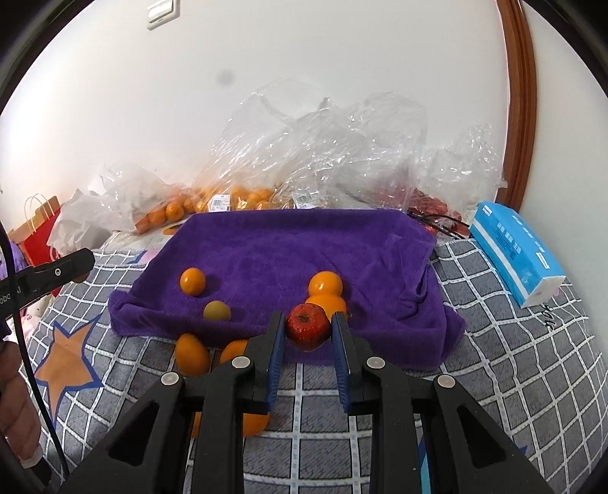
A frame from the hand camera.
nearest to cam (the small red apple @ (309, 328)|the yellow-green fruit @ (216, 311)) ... small red apple
